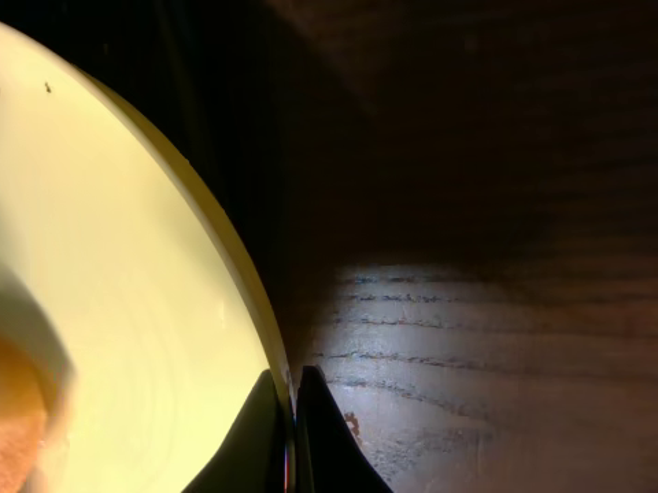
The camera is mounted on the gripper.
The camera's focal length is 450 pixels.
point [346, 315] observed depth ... 11.9 cm.
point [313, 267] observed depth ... 11.6 cm.
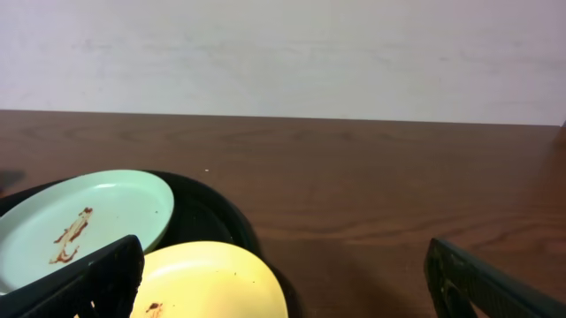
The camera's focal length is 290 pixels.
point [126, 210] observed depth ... 35.3 cm.
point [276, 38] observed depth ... 54.2 cm.
